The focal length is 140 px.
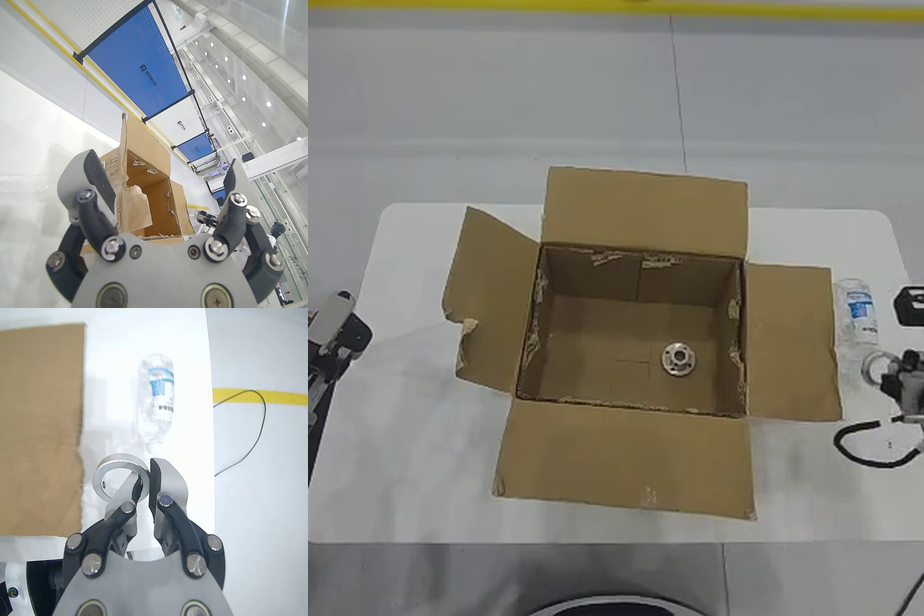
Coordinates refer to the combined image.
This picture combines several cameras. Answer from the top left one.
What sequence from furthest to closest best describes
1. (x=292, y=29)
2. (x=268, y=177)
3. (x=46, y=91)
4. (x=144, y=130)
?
(x=268, y=177) > (x=292, y=29) > (x=46, y=91) > (x=144, y=130)

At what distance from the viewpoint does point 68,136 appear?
462 mm

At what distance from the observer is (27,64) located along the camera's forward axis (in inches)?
44.55

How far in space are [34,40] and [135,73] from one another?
3.930ft

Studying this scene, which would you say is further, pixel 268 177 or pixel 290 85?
pixel 268 177

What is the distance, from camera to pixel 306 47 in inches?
184.57

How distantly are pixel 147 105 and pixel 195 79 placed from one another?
7001 millimetres

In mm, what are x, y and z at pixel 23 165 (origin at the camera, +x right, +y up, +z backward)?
(-295, -26, -322)

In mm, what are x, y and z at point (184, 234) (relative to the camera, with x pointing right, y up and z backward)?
(116, -308, -519)

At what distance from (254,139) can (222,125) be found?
1.902m

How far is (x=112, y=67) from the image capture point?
199.7cm

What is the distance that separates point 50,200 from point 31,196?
0.126ft

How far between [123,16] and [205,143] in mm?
3563

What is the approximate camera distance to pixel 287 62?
586.5cm

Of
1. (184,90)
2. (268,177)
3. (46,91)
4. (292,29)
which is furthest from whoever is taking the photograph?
(268,177)

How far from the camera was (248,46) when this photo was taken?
6.915 meters

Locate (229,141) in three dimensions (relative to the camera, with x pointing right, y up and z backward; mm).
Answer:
(4178, 674, -7407)

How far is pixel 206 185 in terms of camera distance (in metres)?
6.692

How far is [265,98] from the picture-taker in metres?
6.979

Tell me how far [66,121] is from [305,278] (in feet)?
36.441

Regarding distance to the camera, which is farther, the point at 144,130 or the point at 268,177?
the point at 268,177

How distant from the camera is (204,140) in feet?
13.360

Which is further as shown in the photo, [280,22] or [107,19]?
[280,22]
